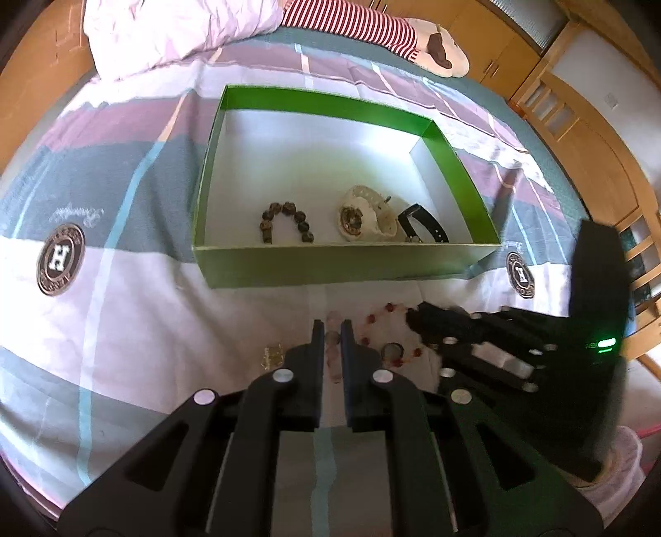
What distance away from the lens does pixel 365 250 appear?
0.567ft

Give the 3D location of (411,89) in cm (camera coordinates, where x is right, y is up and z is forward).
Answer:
(20.8, 44.5, 51.7)

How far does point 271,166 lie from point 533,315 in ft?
0.947

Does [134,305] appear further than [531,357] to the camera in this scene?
Yes

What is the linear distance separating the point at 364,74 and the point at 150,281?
60.0 cm

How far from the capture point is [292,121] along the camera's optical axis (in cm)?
27.4

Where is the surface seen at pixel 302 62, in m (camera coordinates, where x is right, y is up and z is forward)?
(-0.061, 0.439, 0.428)

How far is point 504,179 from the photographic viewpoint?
0.449 meters

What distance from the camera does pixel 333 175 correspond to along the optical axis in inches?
11.23

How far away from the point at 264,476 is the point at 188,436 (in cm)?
2.5

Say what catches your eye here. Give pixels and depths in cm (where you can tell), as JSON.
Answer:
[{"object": "open green box", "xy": [330, 264], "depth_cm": 18.6}, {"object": "dark bead bracelet", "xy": [285, 220]}, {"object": "black band", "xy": [421, 225]}, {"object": "pale pink bead bracelet", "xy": [333, 338]}, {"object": "pink duvet", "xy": [178, 29]}, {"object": "white watch", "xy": [364, 217], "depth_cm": 22.2}]

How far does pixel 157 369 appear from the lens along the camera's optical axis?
0.151 m

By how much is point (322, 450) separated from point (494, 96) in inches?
66.97

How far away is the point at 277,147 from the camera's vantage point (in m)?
0.281

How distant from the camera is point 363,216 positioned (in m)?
0.221

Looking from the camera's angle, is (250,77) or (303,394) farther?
(250,77)

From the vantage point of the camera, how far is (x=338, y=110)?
10.58 inches

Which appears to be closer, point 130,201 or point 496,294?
point 130,201
